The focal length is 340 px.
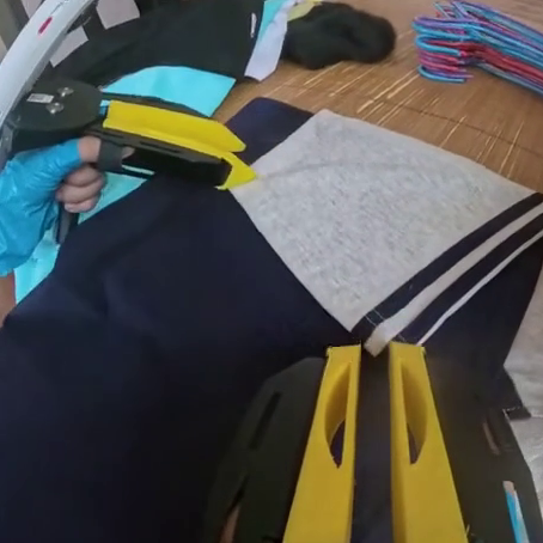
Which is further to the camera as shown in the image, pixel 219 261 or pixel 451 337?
pixel 219 261

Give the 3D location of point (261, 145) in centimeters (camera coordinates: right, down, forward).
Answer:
(-1.6, -13.9, 37.3)

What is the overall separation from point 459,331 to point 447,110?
12.81 inches

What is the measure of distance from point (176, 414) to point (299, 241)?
16.1cm

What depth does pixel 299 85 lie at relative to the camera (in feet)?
1.610

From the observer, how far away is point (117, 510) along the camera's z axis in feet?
0.642

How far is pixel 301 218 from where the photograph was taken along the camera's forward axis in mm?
291

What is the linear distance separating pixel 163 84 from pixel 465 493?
1.906ft

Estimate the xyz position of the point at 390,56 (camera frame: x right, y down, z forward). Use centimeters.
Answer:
(17.4, -38.3, 51.6)

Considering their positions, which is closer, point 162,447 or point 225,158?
point 162,447

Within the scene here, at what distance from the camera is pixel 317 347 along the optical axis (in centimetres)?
21.8

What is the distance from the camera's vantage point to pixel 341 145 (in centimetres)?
33.5

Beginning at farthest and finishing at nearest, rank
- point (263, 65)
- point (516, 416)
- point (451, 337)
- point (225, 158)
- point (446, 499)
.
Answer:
point (263, 65)
point (225, 158)
point (451, 337)
point (516, 416)
point (446, 499)

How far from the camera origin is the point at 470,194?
26.2cm

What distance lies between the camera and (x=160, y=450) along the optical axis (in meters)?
0.214

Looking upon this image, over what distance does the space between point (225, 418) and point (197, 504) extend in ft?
0.199

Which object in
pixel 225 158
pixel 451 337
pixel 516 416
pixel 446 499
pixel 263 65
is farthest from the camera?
pixel 263 65

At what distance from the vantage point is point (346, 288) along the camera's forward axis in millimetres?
239

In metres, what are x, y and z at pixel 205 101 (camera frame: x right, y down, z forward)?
(-0.109, -0.254, 0.491)

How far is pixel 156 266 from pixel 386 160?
9.07 inches

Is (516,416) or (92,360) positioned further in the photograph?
(92,360)

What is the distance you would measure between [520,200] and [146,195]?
375 mm

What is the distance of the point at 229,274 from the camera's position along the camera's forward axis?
0.276 m
